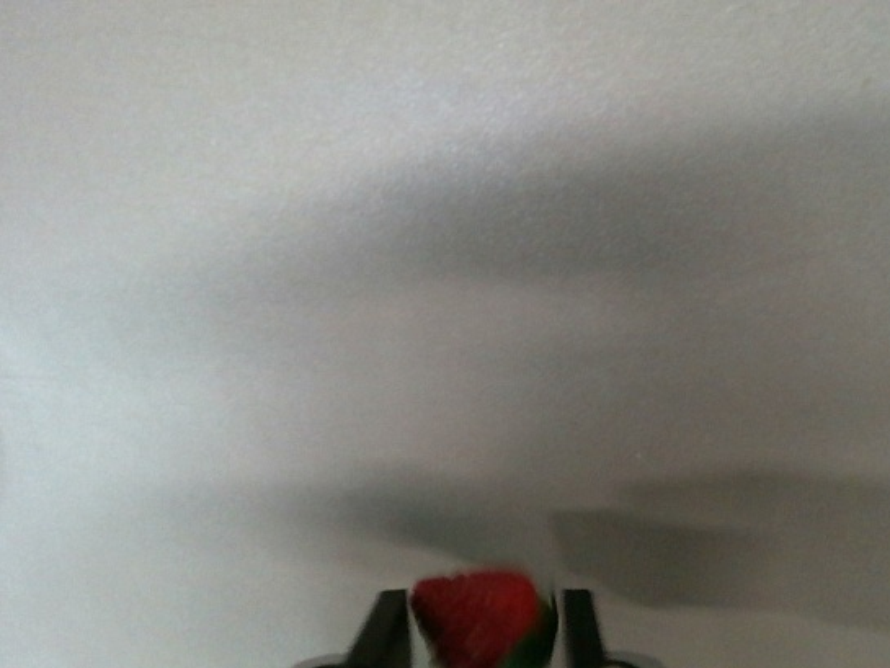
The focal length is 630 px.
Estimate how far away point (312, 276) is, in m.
0.20
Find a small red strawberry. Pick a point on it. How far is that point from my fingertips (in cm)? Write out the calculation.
Where the fingertips would meet: at (485, 624), depth ~ 16.4 cm
Small red strawberry: at (487, 624), depth ~ 14.5 cm
Forward = object depth - fingertip depth = 14.5 - 16.4 = -1.9 cm
Right of the fingertips ~ 0.2 cm
Down from the fingertips ~ -0.7 cm
Straight-line distance = sqrt(forward**2 + right**2 + down**2) = sqrt((-1.9)**2 + 0.2**2 + (-0.7)**2) = 2.0 cm
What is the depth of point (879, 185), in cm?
11.9
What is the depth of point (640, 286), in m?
0.15
